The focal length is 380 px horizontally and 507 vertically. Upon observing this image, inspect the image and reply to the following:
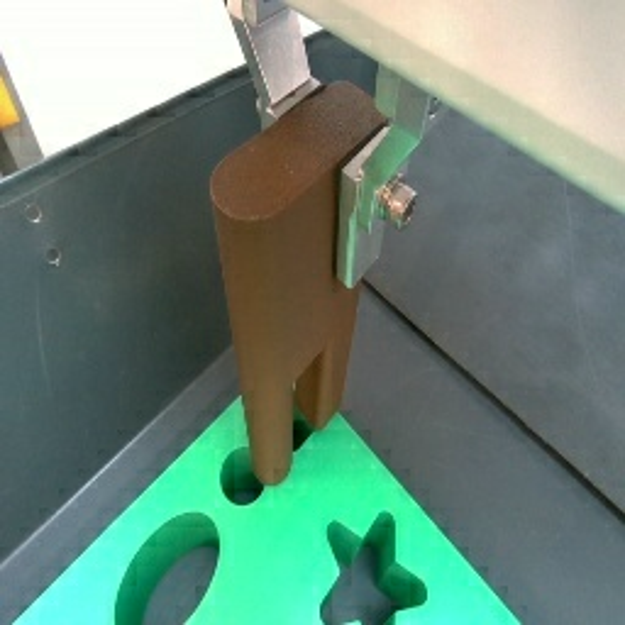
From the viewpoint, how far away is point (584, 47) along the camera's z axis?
57 mm

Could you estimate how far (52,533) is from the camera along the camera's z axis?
0.794ft

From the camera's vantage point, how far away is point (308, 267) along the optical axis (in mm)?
127

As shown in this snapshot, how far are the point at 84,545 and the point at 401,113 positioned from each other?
26.3 centimetres

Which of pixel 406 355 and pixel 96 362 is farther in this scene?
pixel 406 355

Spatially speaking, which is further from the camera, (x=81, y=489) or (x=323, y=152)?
(x=81, y=489)

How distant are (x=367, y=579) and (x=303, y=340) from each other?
0.498 ft

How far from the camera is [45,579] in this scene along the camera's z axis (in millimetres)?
229

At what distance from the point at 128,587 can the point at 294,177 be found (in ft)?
0.603

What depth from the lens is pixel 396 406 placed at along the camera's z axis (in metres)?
0.305

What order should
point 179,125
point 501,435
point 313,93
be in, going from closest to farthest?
point 313,93
point 179,125
point 501,435

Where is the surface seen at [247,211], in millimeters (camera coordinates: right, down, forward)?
(-16, -21, 103)

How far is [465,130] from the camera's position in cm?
32.0

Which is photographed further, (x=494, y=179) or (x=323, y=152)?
(x=494, y=179)

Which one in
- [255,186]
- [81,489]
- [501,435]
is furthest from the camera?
[501,435]

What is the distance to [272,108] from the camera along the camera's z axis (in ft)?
0.418

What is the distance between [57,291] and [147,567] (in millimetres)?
127

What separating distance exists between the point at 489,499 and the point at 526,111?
0.262m

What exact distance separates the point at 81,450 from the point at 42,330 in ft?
0.241

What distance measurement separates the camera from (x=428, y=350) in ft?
1.100

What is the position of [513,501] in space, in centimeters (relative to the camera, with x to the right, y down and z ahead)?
(15.1, 10.3, 27.3)

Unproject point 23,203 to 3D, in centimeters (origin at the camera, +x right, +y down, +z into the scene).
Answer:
(-14.2, -4.1, 18.9)

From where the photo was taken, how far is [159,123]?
22.5 centimetres
